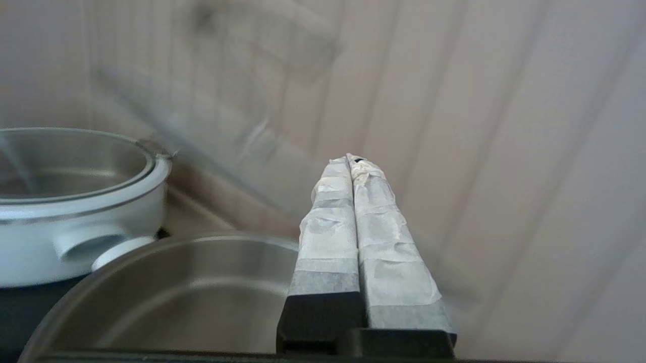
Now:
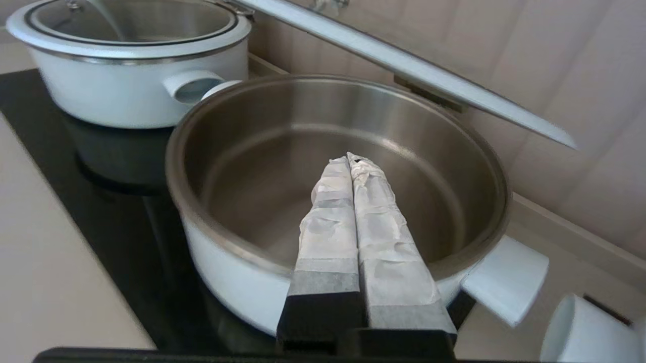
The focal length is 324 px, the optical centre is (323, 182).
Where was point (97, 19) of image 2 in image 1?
[0, 155]
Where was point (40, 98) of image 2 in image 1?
out of view
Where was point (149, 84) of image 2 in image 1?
[38, 240]
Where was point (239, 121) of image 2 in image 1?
[134, 286]
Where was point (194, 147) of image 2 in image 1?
[66, 336]
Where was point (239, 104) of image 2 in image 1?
[136, 270]
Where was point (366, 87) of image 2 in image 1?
[274, 243]
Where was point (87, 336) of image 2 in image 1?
out of view
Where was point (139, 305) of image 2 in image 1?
out of view
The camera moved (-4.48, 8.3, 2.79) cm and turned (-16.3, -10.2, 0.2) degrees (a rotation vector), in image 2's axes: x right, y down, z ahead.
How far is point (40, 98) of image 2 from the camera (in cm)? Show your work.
Match in image 1: out of view, so can't triangulate
Estimated depth ≈ 53.5 cm
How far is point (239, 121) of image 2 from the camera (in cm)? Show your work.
Match in image 1: (134, 286)
Lens distortion: small
With the camera's turn undone = (134, 286) rotated by (16.3, 10.2, -0.2) degrees = (212, 187)
Parallax in y = 187 − 121 = 66 px
Pixels from centre = 187 − 182 = 5 px
Depth = (focal length × move down − pixels from centre × move ahead) ÷ parallax = (324 × 8.3 − 5 × 2.79) ÷ 66 = (2689.2 − 13.95) ÷ 66 = 2675.25 ÷ 66 = 40.5 cm
